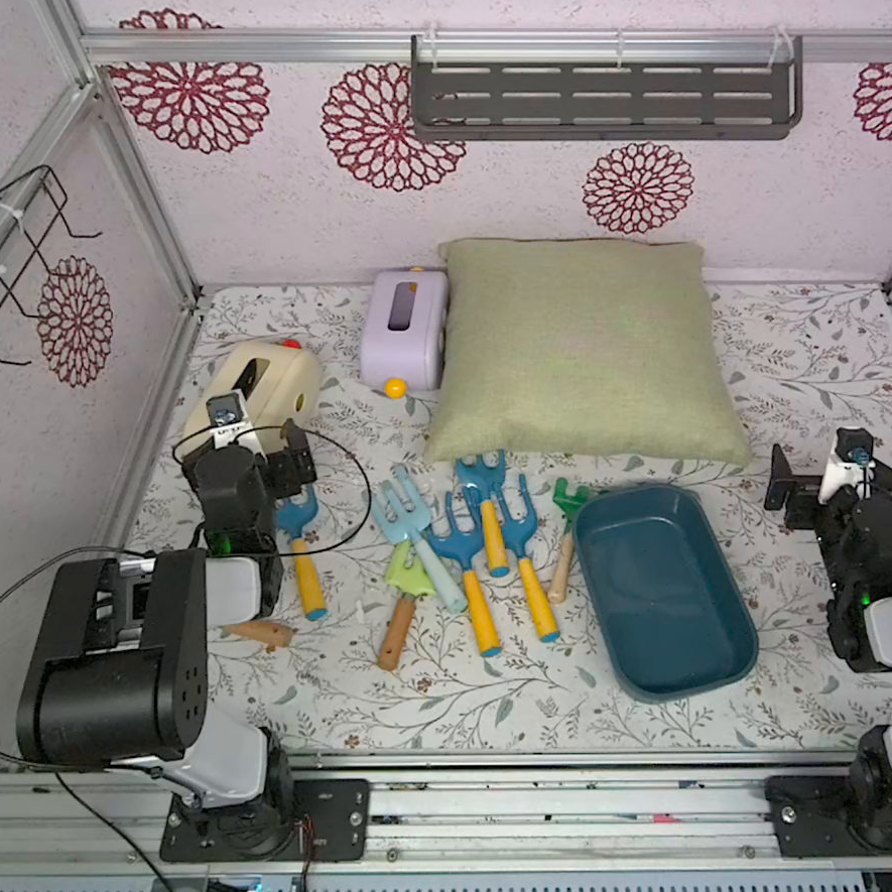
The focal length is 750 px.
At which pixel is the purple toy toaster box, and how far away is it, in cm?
(403, 349), 104.8 cm
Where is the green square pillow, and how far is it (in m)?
(574, 346), 0.982 m
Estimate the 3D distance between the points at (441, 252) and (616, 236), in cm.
28.5
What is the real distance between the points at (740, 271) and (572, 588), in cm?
64.1
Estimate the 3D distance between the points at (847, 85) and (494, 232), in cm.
54.6
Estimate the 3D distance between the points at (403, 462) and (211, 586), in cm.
45.7
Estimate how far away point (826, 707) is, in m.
0.83
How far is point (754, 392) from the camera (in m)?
1.11
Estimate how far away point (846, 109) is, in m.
1.05
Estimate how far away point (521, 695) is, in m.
0.84
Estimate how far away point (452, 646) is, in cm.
87.2
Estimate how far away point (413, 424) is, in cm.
107.1
